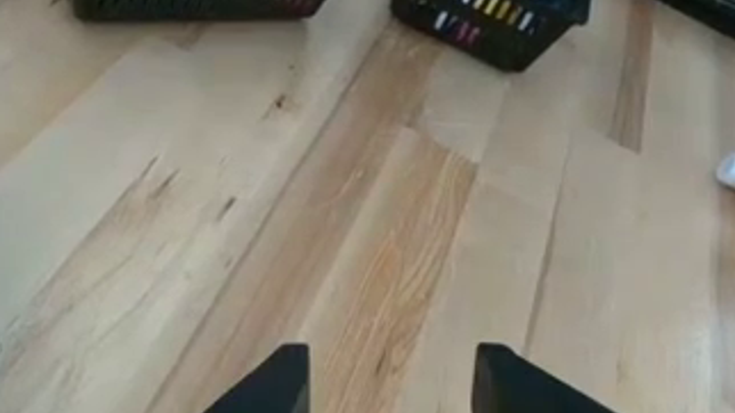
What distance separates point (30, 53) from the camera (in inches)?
12.75

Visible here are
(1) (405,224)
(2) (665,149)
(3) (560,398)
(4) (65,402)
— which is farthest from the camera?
(2) (665,149)

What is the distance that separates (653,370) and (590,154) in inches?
5.46

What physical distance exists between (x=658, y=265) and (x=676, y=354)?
0.177 ft

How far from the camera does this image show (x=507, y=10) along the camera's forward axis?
41.6cm

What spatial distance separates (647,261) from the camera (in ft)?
1.25

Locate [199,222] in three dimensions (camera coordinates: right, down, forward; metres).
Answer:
(-0.068, 0.007, 0.295)

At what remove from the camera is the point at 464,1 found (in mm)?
418

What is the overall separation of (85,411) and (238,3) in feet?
0.74

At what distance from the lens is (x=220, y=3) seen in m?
0.37

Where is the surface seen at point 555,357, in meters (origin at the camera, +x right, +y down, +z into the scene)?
(0.080, 0.064, 0.315)

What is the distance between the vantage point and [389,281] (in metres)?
0.31

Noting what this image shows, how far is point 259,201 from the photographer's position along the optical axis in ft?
1.03

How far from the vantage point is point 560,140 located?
0.42m

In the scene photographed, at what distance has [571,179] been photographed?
0.40m

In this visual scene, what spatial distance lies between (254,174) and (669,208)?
235mm

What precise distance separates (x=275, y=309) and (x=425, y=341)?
0.06m

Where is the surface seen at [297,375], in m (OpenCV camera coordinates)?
(-0.009, 0.022, 0.093)

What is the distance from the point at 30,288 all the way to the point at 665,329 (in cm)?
27.7

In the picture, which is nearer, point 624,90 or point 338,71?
point 338,71

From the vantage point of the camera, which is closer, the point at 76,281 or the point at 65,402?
the point at 65,402

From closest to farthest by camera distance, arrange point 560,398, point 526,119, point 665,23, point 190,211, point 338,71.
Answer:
1. point 560,398
2. point 190,211
3. point 338,71
4. point 526,119
5. point 665,23

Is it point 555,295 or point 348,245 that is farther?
point 555,295
